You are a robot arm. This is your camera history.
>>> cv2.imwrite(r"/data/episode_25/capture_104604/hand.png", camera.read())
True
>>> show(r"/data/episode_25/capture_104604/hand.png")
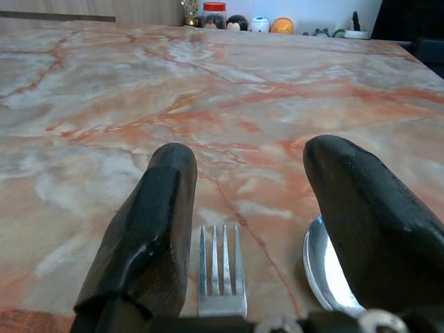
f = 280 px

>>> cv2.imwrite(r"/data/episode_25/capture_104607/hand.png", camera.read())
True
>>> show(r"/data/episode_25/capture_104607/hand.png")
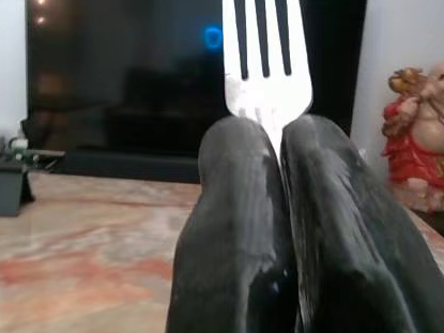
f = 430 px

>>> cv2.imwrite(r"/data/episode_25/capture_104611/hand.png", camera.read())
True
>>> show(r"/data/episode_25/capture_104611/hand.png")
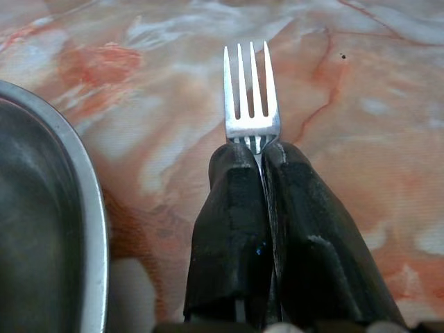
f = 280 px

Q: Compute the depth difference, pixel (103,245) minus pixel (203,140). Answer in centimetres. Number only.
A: -5.7
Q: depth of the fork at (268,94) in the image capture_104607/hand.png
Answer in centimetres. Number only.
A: 11.6
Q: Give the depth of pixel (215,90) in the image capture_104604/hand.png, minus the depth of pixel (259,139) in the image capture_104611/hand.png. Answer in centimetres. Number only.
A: 23.4
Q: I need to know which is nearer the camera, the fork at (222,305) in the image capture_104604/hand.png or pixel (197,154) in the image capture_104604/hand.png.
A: fork at (222,305) in the image capture_104604/hand.png
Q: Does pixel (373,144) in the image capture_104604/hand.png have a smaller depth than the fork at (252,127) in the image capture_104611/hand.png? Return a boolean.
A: False
